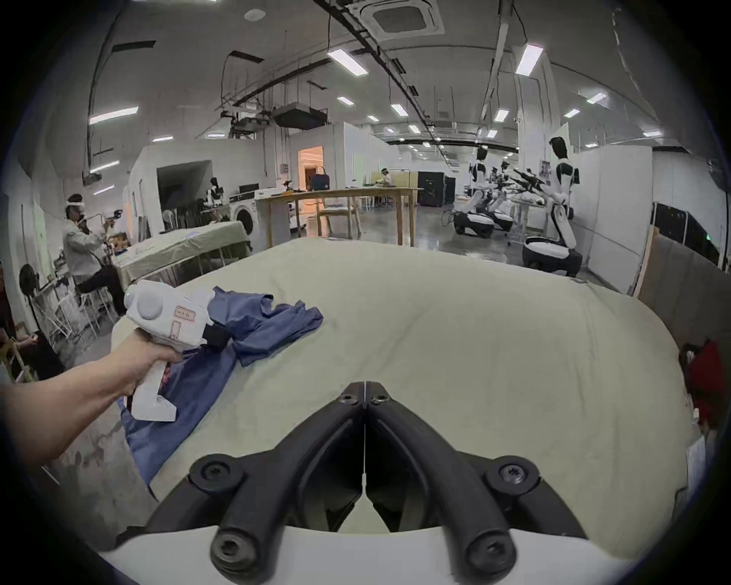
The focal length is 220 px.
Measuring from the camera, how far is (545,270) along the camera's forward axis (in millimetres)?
1755

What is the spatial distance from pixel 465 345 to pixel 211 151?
8137mm

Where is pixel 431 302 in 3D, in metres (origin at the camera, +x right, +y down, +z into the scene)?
(0.172, 0.026, 0.544)

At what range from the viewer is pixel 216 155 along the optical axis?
4.951 meters

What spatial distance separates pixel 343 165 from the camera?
6204 millimetres

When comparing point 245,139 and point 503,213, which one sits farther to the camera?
point 245,139

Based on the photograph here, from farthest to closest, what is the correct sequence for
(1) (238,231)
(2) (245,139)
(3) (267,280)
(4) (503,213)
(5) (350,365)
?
(2) (245,139)
(4) (503,213)
(1) (238,231)
(3) (267,280)
(5) (350,365)

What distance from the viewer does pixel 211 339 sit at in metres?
0.318

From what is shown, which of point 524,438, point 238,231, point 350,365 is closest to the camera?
point 524,438

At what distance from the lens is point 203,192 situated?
16.449ft

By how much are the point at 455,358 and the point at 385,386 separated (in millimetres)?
143

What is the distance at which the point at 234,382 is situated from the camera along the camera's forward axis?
308mm

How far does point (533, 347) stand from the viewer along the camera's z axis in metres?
0.361

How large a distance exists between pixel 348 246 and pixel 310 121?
278.44 inches

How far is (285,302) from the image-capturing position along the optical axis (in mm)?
563

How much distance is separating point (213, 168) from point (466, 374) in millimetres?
8014

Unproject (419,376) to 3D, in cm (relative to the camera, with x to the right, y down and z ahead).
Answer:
(8.8, 13.7, 33.0)

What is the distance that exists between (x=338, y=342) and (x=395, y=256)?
58.2cm

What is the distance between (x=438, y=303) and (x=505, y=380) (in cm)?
27.5

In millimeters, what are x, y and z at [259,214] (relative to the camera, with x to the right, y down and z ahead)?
(-1269, -938, 2273)

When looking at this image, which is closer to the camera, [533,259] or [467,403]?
[467,403]

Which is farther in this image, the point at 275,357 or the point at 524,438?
the point at 275,357

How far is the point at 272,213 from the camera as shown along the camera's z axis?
94.04 inches
